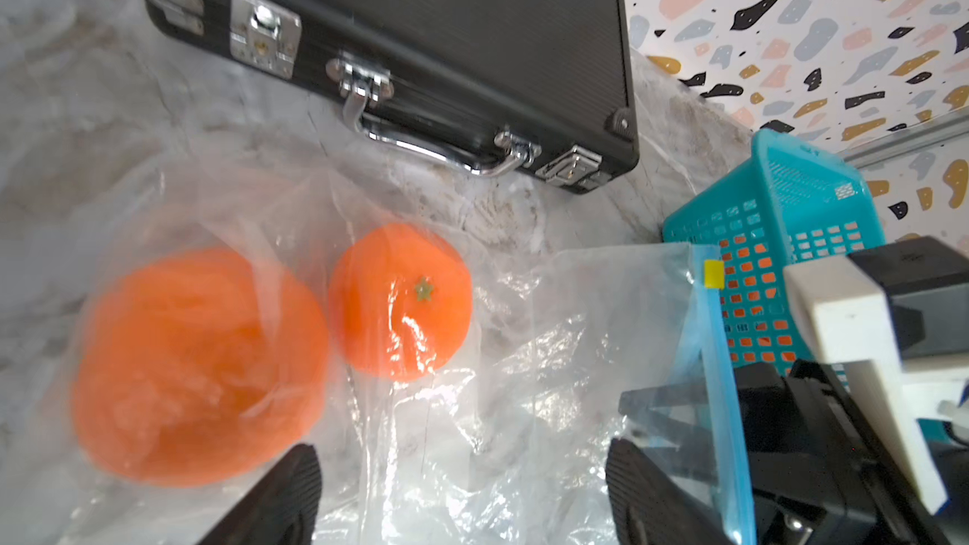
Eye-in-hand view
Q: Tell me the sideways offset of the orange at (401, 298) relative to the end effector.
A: 1.1 inches left.
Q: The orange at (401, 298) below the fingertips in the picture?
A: No.
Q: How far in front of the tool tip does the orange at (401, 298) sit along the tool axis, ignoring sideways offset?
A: Around 3.0 inches.
